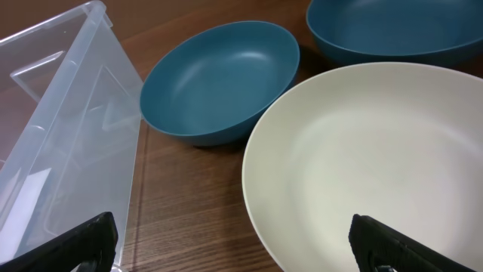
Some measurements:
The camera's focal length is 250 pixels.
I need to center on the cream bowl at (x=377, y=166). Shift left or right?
Right.

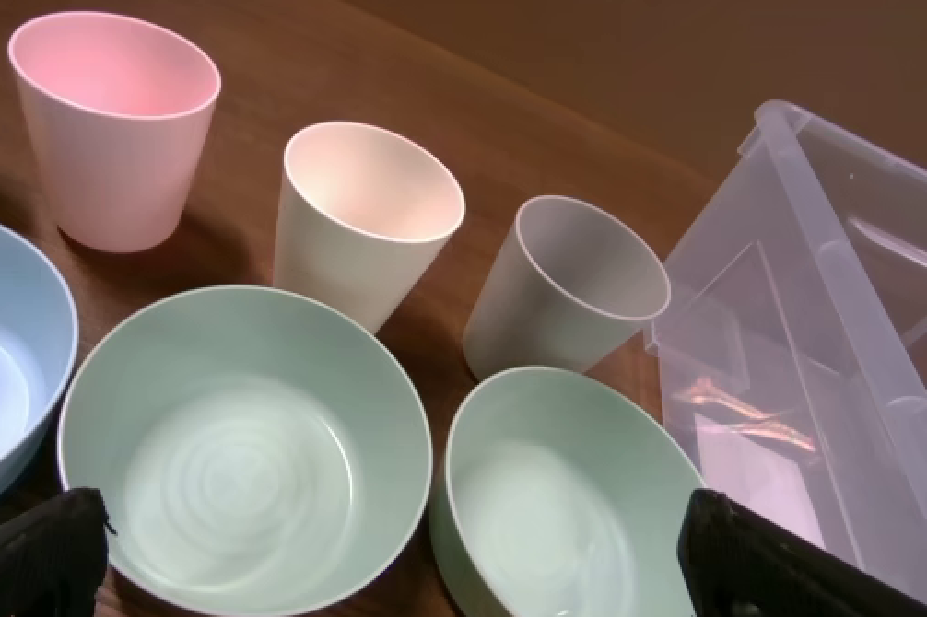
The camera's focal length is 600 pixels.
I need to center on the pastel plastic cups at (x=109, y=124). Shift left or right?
Left.

